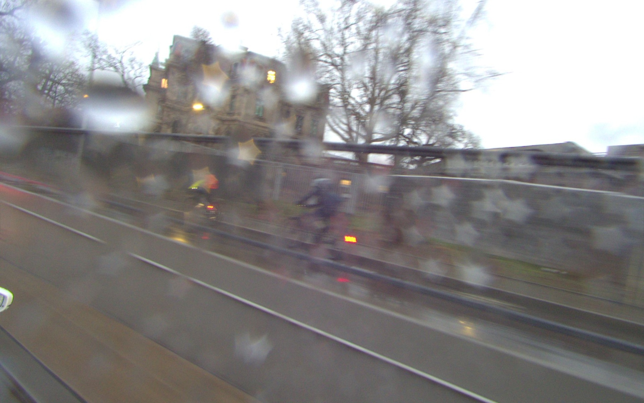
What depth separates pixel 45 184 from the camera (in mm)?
5232

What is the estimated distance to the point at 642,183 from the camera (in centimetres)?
2951

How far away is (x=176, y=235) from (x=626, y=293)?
9007mm

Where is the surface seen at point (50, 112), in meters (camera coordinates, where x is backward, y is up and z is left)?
(-21.62, 6.15, 17.80)

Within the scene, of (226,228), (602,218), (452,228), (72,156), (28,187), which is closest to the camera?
(226,228)

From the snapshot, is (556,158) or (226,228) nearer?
(226,228)

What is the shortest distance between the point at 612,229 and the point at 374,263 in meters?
5.96

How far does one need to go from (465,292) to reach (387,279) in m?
3.18

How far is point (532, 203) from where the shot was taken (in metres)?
8.96

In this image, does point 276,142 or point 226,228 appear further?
point 276,142

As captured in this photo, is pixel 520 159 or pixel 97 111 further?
pixel 520 159

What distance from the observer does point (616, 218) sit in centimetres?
808

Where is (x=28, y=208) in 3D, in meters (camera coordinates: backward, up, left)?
(-4.92, 0.03, 4.38)

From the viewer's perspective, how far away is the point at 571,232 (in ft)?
27.5

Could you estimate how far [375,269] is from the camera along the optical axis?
24.7 feet

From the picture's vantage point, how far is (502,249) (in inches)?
367

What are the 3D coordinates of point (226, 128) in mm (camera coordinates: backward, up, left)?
(-50897, 12083, 14962)

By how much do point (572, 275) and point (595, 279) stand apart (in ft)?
1.41

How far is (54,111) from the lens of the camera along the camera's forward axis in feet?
71.8

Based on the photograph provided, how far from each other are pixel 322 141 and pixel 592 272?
176 ft

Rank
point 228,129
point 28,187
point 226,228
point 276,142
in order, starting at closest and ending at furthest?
1. point 226,228
2. point 28,187
3. point 276,142
4. point 228,129

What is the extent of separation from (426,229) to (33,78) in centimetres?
4462

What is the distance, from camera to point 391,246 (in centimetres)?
962
